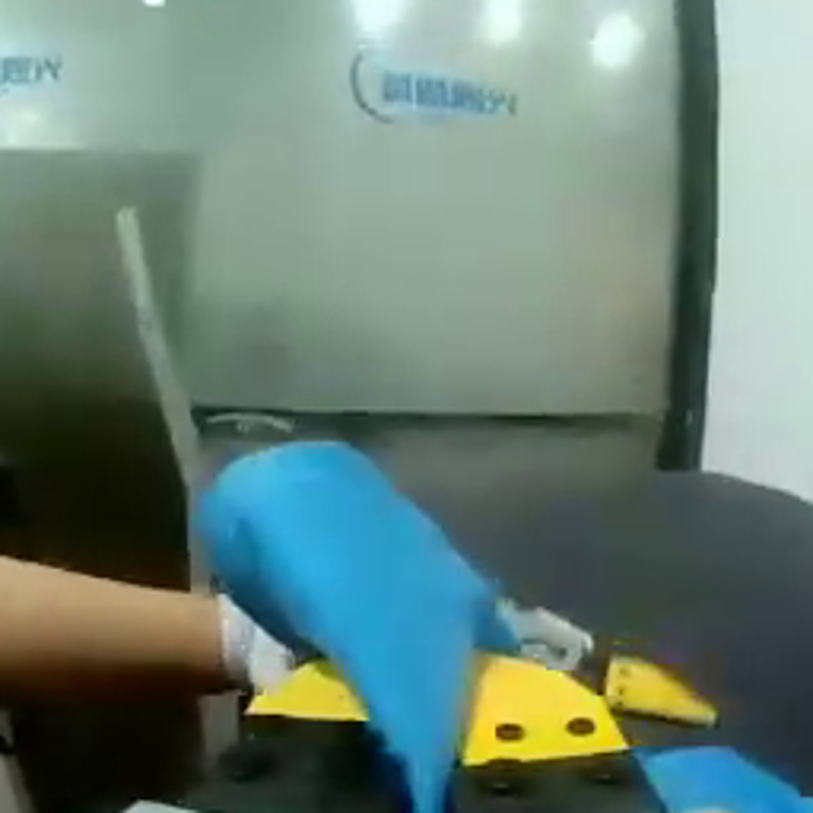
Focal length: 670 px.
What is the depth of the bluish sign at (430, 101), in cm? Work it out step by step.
Physical span ≈ 19.6 cm
Edge pixels: (351, 78), (482, 117)
Span in the image = √((482 − 351)² + (117 − 78)²) = 137 px
Depth = focal length × physical span / span in the image = 670 × 19.6 / 137 = 95.9 cm
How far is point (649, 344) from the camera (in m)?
1.057
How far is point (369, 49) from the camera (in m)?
0.891
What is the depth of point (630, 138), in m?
1.012
